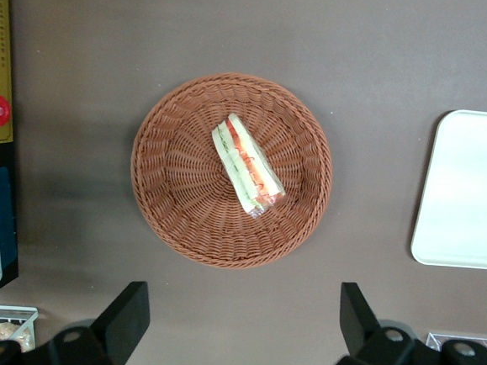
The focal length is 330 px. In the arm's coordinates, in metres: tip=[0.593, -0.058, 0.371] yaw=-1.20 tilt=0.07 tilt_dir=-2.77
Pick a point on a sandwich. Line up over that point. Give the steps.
Sandwich: pixel (246, 165)
Spot straight below the gripper: (260, 174)
Offset right in the picture ~ -0.018 m
Offset up in the picture ~ 0.010 m
Picture right, in the arm's axes = (cos(yaw), sin(yaw)) = (cos(-1.20), sin(-1.20)) = (0.362, -0.932)
Picture up, in the arm's axes = (-sin(yaw), cos(yaw)) = (0.932, 0.362)
Move = offset right * picture right + offset up * picture up = -0.018 * (0.362, -0.932) + 0.010 * (0.932, 0.362) = (0.003, 0.020) m
Target = tip + move = (0.593, -0.058) + (0.003, 0.020) = (0.596, -0.038) m
Distance to move = sqrt(0.003**2 + 0.020**2) = 0.02022 m
Lined up already (within 0.02 m)? 0.02022 >= 0.02, so no
